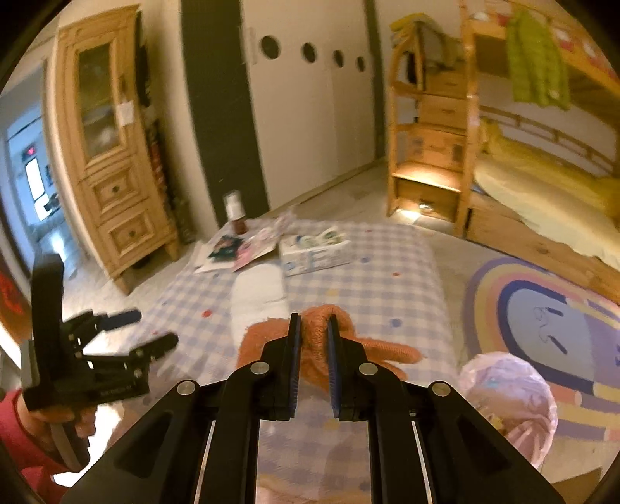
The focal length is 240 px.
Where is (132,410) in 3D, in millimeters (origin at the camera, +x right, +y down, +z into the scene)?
(-214, 174, 180)

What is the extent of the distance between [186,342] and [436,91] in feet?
7.847

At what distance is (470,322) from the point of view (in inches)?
28.49

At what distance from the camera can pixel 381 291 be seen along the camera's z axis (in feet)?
1.068

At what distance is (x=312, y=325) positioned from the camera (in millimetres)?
123

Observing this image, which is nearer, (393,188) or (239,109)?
(239,109)

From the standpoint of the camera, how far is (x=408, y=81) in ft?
5.458

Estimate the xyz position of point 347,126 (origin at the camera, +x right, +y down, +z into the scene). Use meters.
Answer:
(0.288, -1.167, 1.787)

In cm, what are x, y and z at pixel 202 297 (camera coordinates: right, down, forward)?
(-17.6, 5.4, 34.7)

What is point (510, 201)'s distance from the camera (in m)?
0.839

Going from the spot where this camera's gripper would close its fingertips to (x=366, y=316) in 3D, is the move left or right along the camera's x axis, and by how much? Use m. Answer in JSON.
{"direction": "right", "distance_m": 0.066}

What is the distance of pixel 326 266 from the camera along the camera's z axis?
0.377 metres

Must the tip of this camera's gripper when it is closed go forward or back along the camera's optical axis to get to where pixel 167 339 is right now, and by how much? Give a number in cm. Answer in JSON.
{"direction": "forward", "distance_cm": 5.2}

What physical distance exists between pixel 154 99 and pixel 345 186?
5.272ft

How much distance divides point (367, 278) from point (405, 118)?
2.581 meters

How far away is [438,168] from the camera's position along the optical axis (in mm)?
1325

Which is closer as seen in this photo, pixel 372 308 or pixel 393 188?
pixel 372 308

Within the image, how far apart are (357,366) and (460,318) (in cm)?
87.2

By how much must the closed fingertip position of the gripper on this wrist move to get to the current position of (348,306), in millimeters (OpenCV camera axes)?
(46, 19, 182)

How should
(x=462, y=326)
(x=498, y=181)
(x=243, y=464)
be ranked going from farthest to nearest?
1. (x=498, y=181)
2. (x=462, y=326)
3. (x=243, y=464)

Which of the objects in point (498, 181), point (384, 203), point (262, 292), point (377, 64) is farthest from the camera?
point (377, 64)

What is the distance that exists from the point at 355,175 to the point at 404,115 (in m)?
0.986

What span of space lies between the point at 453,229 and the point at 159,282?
1.656 metres

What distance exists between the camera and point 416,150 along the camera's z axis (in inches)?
54.02

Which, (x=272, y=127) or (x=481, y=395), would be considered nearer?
(x=481, y=395)

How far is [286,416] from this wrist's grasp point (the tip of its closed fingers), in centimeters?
6.7

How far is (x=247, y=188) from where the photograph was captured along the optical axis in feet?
4.170
